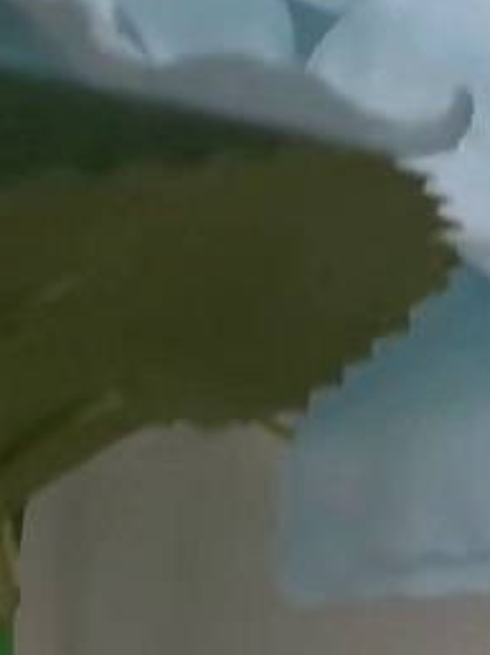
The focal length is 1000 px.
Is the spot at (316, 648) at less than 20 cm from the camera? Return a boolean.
true
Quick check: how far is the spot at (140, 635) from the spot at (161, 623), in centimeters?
0.4 cm
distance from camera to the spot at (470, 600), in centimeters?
14.9 cm
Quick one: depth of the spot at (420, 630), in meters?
0.151 m
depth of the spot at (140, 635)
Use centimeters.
16.1 cm
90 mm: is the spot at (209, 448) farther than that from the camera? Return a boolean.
true
